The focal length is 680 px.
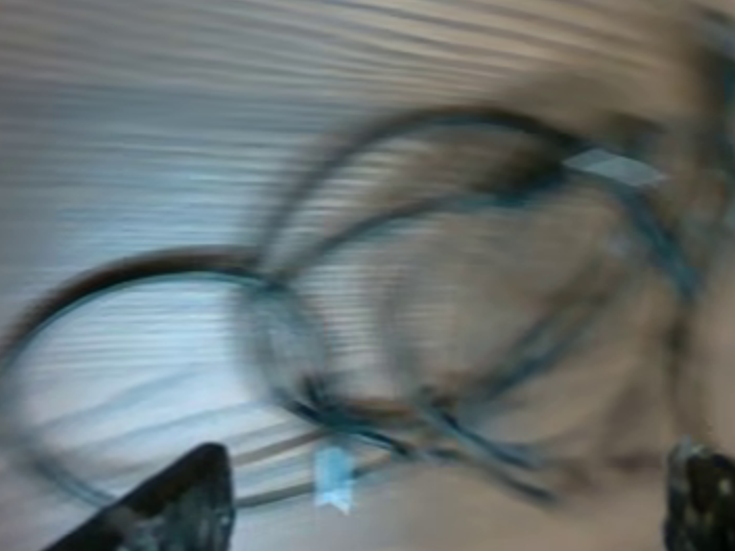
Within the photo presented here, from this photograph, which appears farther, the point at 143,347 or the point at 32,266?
the point at 143,347

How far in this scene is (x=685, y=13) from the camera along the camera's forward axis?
7.53 inches

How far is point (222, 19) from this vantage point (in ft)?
0.528

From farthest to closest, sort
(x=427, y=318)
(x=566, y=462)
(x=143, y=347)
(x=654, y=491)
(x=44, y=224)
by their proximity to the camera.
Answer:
(x=654, y=491) > (x=566, y=462) > (x=427, y=318) > (x=143, y=347) > (x=44, y=224)

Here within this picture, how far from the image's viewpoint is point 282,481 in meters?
0.266

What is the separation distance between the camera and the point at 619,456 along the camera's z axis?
1.087ft

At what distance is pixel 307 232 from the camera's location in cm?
20.3

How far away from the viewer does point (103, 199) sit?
0.591ft

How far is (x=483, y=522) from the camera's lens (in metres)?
0.329

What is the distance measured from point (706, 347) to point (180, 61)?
257 mm

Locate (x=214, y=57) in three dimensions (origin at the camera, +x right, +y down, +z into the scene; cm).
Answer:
(-3.6, -5.2, 16.6)

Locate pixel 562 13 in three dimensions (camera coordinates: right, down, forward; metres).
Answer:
(0.055, -0.073, 0.181)

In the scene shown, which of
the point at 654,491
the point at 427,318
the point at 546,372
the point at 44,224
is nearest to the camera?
the point at 44,224

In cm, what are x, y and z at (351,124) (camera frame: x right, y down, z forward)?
(-0.4, -4.1, 18.5)

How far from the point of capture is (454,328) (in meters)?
0.243

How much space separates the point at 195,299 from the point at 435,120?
0.087m

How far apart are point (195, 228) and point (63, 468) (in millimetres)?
96

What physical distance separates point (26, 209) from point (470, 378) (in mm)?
160

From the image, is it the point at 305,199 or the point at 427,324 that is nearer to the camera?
the point at 305,199

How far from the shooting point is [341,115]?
18.3 cm

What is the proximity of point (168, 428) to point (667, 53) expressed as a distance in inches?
7.87

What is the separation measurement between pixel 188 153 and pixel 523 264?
118mm

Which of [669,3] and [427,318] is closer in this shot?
[669,3]
